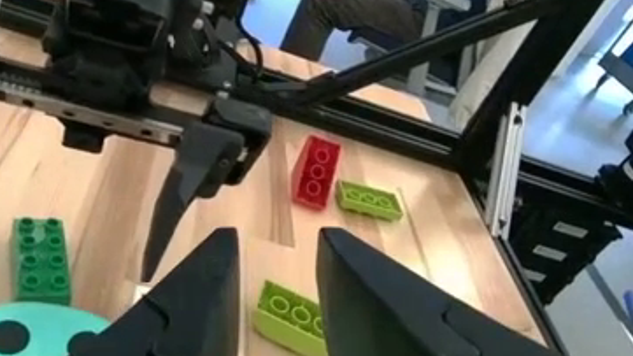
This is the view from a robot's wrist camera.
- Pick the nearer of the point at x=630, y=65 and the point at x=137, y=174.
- the point at x=137, y=174
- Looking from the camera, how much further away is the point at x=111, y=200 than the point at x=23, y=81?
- around 6.6 inches
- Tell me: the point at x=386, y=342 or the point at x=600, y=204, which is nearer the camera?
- the point at x=386, y=342
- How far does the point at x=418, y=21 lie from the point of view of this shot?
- around 72.2 inches
